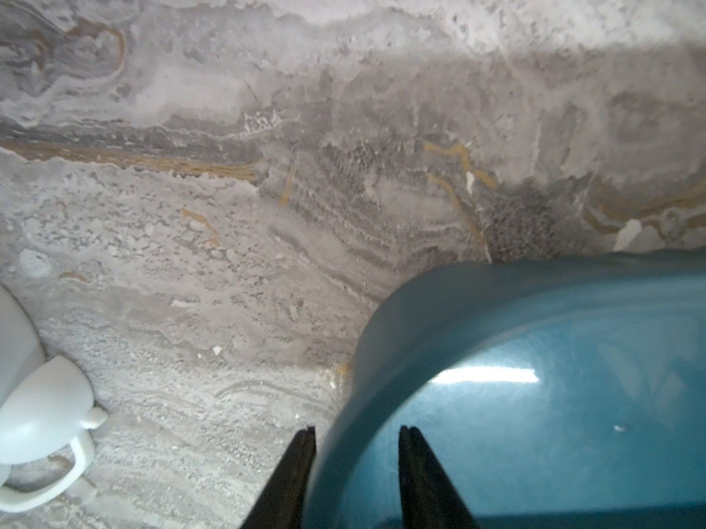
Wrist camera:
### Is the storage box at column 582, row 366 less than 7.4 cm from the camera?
no

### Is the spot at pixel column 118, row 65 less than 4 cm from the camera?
no

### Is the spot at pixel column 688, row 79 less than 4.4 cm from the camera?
no

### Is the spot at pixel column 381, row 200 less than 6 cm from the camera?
no

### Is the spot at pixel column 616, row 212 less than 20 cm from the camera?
yes

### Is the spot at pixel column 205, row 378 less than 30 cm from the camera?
yes

